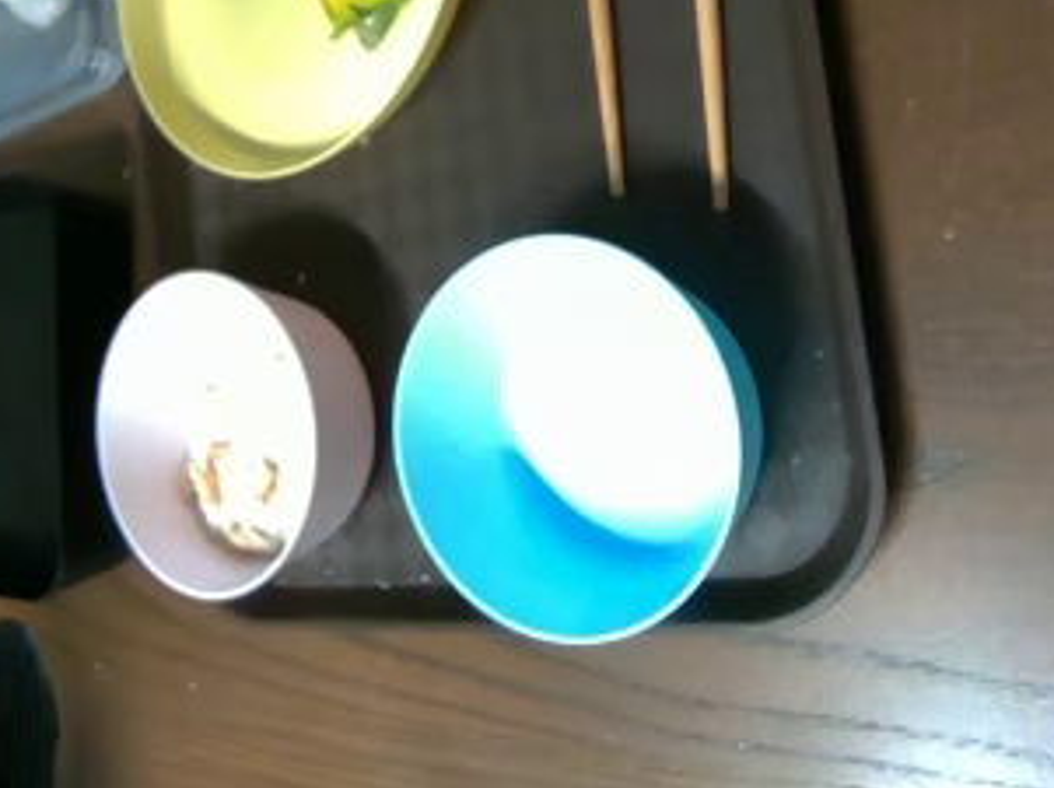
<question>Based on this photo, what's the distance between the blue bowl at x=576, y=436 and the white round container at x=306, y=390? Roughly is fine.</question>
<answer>96mm</answer>
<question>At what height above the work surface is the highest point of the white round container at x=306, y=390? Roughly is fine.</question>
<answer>42mm</answer>
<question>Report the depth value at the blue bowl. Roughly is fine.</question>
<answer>381mm</answer>
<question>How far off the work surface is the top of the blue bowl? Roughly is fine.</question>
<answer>46mm</answer>
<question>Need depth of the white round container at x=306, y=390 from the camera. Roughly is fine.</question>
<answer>396mm</answer>
